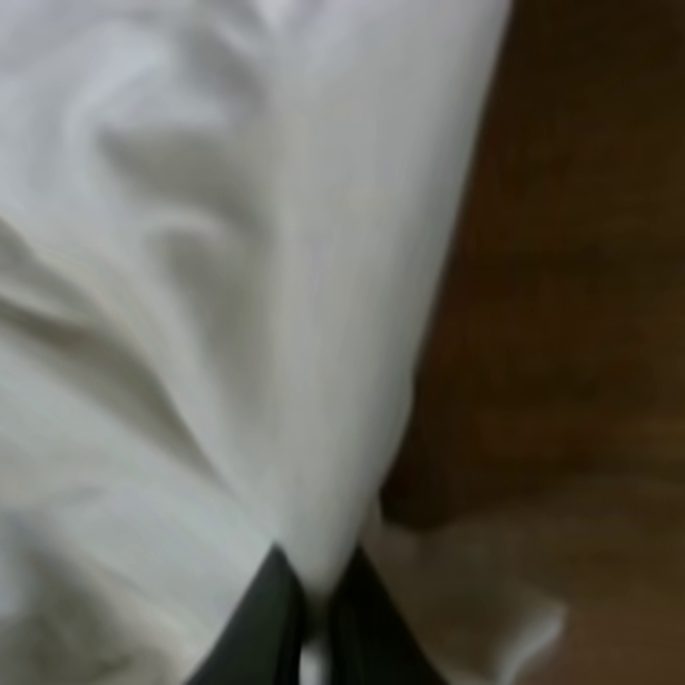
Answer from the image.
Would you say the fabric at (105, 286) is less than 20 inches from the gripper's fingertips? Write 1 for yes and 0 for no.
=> 1
